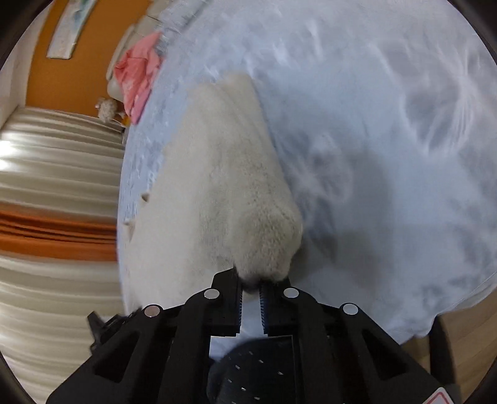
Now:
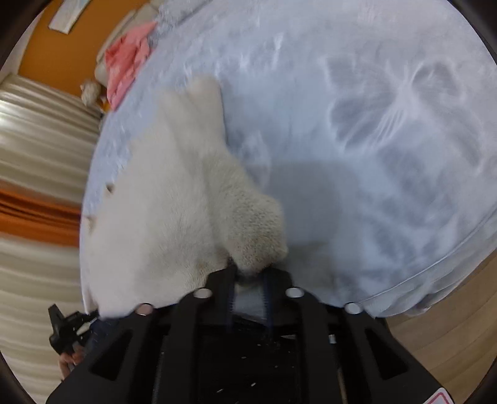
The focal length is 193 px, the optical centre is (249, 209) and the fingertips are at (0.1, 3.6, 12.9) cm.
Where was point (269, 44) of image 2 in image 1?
[303, 32]
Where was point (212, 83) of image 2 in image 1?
[246, 81]
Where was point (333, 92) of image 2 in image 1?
[398, 84]
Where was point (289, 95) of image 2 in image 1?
[349, 87]
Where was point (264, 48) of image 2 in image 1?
[299, 37]
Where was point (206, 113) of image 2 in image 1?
[247, 113]
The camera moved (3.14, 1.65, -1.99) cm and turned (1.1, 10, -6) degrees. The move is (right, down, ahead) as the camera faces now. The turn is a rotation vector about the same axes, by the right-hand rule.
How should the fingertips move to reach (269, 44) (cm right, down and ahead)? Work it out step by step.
Match in image 1: (303, 32)
Lens distortion: too large to triangulate
Depth ≈ 17.8 cm
Right of the camera ≈ 2.5 cm
Down from the camera ≈ -21.1 cm
From the fingertips = (right, down, depth) - fingertips = (2.5, -21.1, 17.8) - (0.1, 3.6, 12.9) = (2.4, -24.7, 4.9) cm
Would closing now pinch that exact spot? no
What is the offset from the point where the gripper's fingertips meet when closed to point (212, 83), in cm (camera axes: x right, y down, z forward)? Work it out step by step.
Match in image 1: (246, 81)
Lens distortion: too large to triangulate
Depth ≈ 20.3 cm
Right of the camera ≈ -4.7 cm
Down from the camera ≈ -16.0 cm
From the fingertips = (right, down, depth) - fingertips = (-4.7, -16.0, 20.3) - (0.1, 3.6, 12.9) = (-4.8, -19.6, 7.4) cm
Would closing now pinch that exact spot? no
